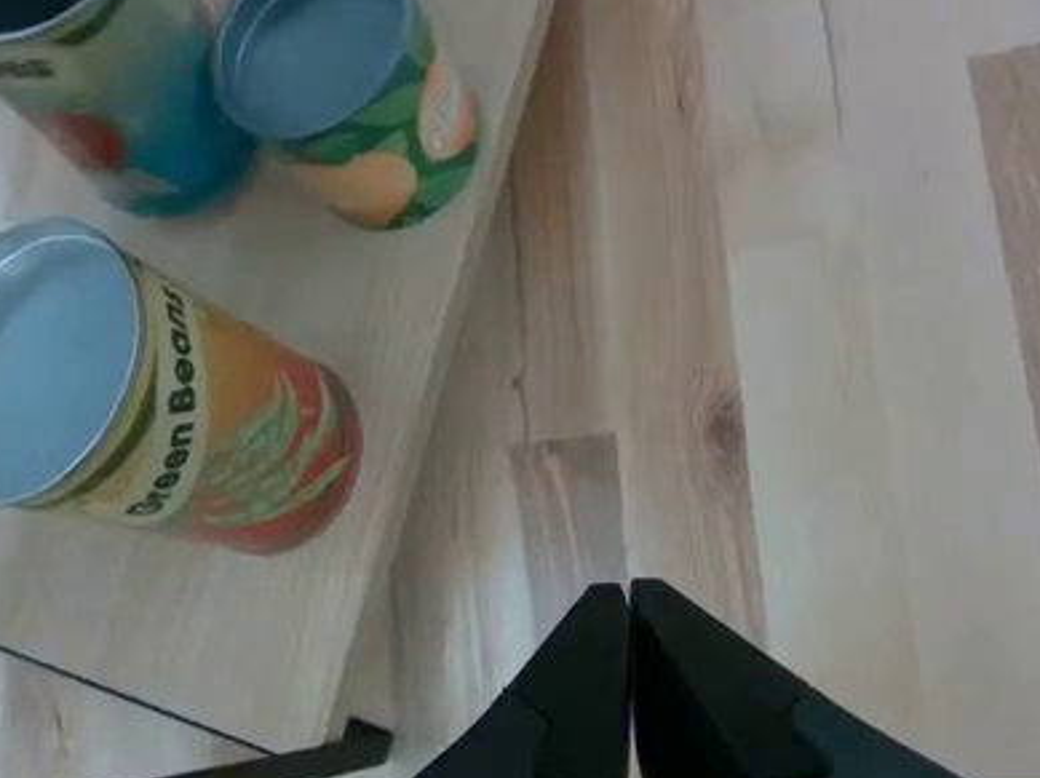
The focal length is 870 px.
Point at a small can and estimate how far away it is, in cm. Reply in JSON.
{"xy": [110, 407], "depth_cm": 18.4}
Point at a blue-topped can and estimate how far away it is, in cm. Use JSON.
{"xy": [86, 46], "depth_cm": 22.7}
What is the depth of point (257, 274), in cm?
30.0
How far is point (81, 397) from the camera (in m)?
0.188
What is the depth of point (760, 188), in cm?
30.3
